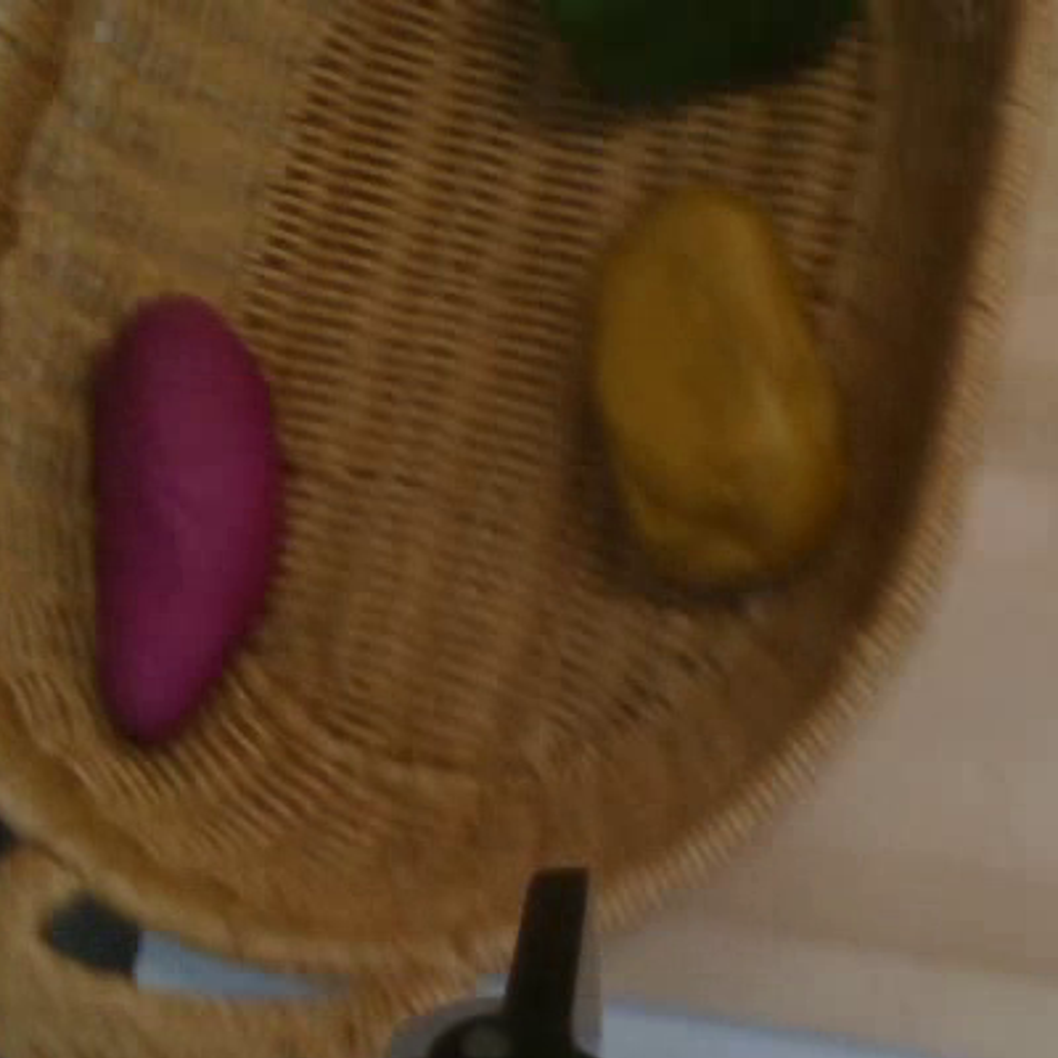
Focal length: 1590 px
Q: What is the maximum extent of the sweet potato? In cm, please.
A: Approximately 10.9 cm.
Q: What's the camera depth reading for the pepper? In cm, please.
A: Approximately 41.1 cm.
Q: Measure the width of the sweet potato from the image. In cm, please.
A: Approximately 4.6 cm.
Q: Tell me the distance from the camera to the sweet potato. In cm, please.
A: Approximately 39.9 cm.
